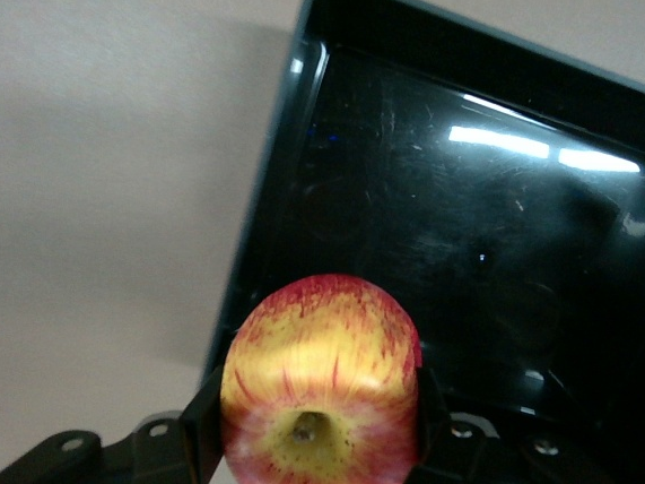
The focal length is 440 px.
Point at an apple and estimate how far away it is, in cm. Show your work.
Pixel: (322, 387)
Opposite edges: (220, 388), (419, 388)
Apparent span = 419 - 220 = 199 px
Actual span ≈ 6.0 cm
Depth = focal length · actual span / apparent span = 440 · 6.0 / 199 = 13.3 cm
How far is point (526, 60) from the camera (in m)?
0.21
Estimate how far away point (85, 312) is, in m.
0.32
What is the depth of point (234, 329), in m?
0.25
